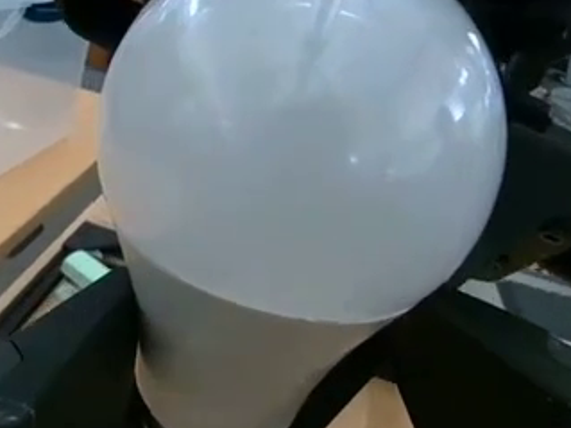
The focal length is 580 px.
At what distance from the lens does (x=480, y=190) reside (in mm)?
83

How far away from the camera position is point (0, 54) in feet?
2.058

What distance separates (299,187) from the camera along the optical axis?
78 mm

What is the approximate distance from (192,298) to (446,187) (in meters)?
0.038

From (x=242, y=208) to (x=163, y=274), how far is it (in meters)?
0.015

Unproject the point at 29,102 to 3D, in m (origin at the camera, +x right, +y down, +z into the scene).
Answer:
(-0.344, -0.149, 0.737)

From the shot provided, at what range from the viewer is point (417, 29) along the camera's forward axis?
8.2 centimetres

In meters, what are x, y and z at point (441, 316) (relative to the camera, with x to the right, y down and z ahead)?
(0.024, 0.016, 0.094)

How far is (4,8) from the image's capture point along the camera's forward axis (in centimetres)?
57.3

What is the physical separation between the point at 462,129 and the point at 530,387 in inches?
1.31

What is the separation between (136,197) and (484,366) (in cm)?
5.1

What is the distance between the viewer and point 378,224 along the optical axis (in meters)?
0.078

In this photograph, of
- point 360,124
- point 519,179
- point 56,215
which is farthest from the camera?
point 56,215

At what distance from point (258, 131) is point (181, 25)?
0.063ft

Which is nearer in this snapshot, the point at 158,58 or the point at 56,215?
the point at 158,58

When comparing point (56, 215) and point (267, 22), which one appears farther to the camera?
point (56, 215)

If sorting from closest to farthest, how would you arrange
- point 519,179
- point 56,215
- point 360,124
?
point 360,124 → point 519,179 → point 56,215

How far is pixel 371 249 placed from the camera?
0.078 m

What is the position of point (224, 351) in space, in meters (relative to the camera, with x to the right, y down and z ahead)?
(-0.010, 0.021, 0.090)

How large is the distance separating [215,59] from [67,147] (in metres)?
0.875

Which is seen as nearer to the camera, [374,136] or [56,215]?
[374,136]

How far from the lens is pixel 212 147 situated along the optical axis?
0.078 metres

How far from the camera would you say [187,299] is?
8.3 centimetres
